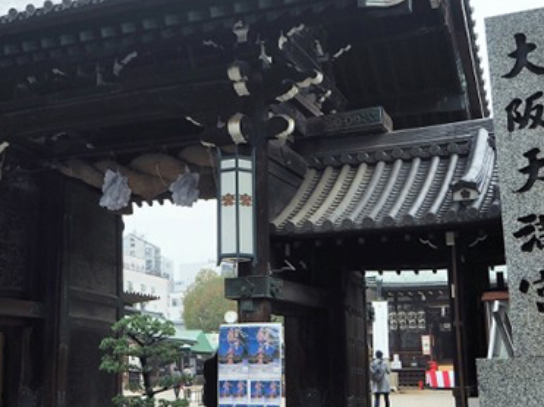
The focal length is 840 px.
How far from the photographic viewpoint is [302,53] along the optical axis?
1171 cm

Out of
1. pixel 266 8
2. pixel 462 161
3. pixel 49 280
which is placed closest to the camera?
pixel 266 8

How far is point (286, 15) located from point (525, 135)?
11.4ft

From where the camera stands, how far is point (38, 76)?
39.5ft

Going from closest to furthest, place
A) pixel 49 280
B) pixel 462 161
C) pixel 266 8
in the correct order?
pixel 266 8, pixel 462 161, pixel 49 280

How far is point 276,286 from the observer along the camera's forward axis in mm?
10716

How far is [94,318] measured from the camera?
16.0 meters

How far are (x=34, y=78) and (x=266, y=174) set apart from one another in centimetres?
386

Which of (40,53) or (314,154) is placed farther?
(314,154)

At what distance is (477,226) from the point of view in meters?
10.8

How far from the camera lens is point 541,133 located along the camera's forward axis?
812 centimetres

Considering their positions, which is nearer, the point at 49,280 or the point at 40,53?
the point at 40,53

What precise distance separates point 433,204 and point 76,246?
7170mm

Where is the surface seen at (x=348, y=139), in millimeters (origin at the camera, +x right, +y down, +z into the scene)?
(1187, -1007, 13363)

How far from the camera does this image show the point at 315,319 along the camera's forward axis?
1312 cm

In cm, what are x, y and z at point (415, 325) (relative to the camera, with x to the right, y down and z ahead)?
(570, 489, 3461)

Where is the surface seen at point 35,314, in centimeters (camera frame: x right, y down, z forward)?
(-416, 196, 1448)

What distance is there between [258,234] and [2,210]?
5490 millimetres

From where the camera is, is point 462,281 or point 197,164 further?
point 197,164

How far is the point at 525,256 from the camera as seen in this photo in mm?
7959

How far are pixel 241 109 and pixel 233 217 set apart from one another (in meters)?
1.50

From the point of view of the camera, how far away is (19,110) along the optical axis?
12.3 meters

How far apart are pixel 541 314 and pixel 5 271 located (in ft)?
30.3
